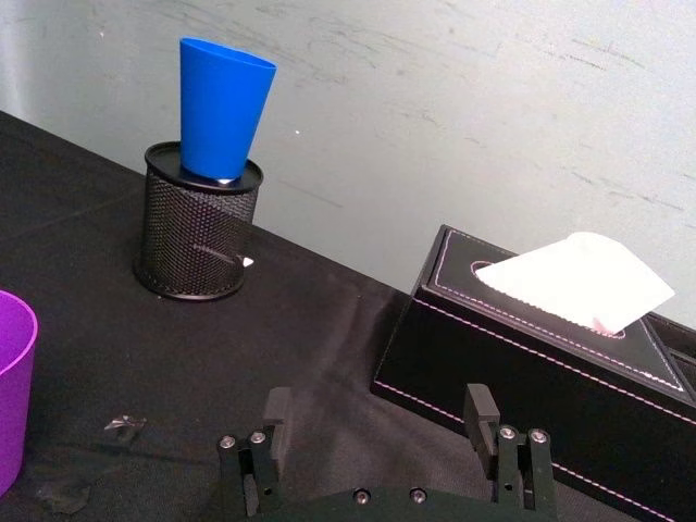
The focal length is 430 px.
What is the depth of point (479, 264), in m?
0.319
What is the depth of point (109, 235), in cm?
36.7
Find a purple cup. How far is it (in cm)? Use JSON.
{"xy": [17, 320], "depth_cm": 17.7}
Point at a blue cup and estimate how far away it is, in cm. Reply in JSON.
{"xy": [225, 82], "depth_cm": 26.1}
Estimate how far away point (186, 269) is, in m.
0.312
